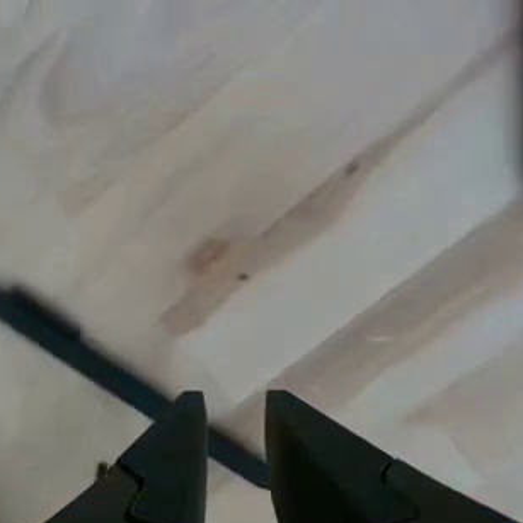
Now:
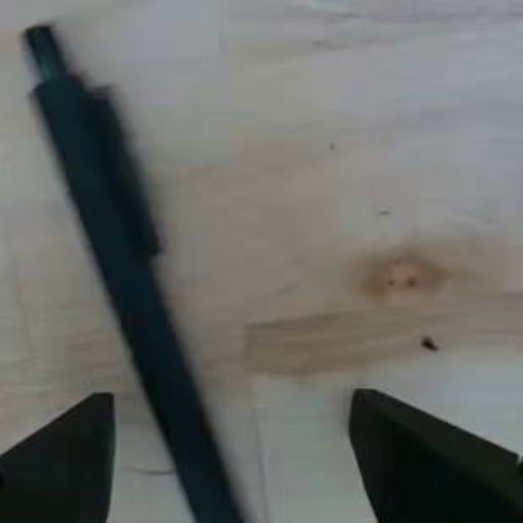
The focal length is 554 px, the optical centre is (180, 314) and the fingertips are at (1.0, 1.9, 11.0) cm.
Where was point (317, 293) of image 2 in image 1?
[178, 285]
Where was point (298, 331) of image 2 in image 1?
[183, 305]
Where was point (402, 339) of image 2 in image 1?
[230, 281]
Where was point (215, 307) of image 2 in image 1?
[134, 322]
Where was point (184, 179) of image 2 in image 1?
[83, 282]
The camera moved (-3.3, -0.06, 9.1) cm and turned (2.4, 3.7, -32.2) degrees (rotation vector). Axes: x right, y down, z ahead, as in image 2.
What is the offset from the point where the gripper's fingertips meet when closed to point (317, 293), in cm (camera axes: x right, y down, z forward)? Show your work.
Same point in image 1: (178, 285)
Lens distortion: small
Without the rotation = (178, 285) rotated by (-2.4, -3.7, 32.2) degrees = (153, 301)
Parallax in x = 153 - 317 = -164 px
Pixels from centre = 153 - 180 = -27 px
Depth = (focal length * move right - pixels from centre * move ahead) / parallax = (554 * (-3.3) - (-27) * 9.1) / (-164) = (-1828.2 - (-245.7)) / (-164) = -1582.5 / (-164) = 9.6 cm
Right of the camera = (x - centre x) * depth / focal length = (317 - 180) * 9.6 / 554 = 2.4 cm
Down from the camera = (y - centre y) * depth / focal length = (293 - 314) * 9.6 / 554 = -0.4 cm
Offset = (right, down, depth) - fingertips = (2.4, -0.4, 9.6) - (1.0, 1.9, 11.0) = (1.4, -2.3, -1.4) cm
Would closing now pinch that exact spot? no
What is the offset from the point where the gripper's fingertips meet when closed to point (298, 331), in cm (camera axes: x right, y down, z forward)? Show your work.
Same point in image 1: (183, 305)
Lens distortion: small
Without the rotation = (183, 305) rotated by (-2.4, -3.7, 32.2) degrees = (147, 320)
Parallax in x = 147 - 298 = -151 px
Pixels from centre = 147 - 180 = -33 px
Depth = (focal length * move right - pixels from centre * move ahead) / parallax = (554 * (-3.3) - (-33) * 9.1) / (-151) = (-1828.2 - (-300.3)) / (-151) = -1527.9 / (-151) = 10.1 cm
Right of the camera = (x - centre x) * depth / focal length = (298 - 180) * 10.1 / 554 = 2.2 cm
Down from the camera = (y - centre y) * depth / focal length = (331 - 314) * 10.1 / 554 = 0.3 cm
Offset = (right, down, depth) - fingertips = (2.2, 0.3, 10.1) - (1.0, 1.9, 11.0) = (1.2, -1.6, -0.9) cm
Would closing now pinch that exact spot? maybe
